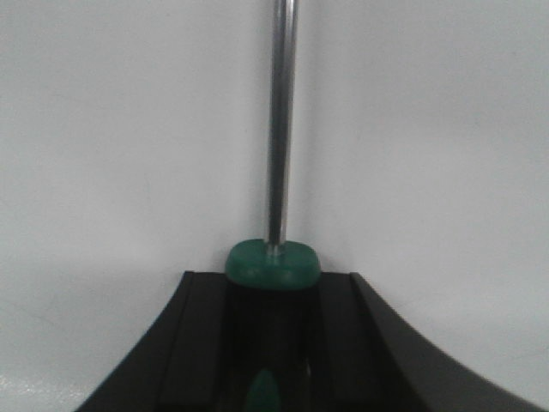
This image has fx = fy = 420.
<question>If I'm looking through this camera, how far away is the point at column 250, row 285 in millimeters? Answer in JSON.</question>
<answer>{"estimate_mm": 102}</answer>
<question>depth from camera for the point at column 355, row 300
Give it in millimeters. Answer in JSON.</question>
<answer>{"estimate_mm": 103}</answer>
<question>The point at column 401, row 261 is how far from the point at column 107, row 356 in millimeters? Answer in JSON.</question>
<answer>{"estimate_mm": 94}</answer>
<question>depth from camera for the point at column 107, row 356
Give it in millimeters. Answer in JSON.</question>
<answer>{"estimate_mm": 134}</answer>
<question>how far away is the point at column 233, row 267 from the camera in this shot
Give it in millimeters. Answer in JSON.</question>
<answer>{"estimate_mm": 106}</answer>
